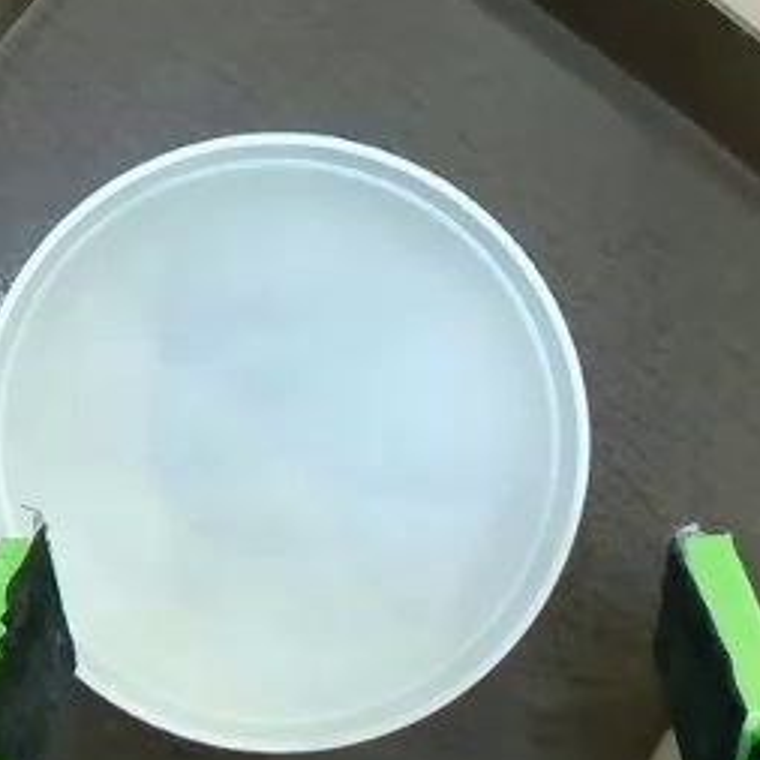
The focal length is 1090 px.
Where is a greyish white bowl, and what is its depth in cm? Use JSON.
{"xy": [277, 440], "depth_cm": 22.7}
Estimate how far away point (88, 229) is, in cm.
19.8
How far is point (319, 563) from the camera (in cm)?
22.2
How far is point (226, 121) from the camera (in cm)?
25.8
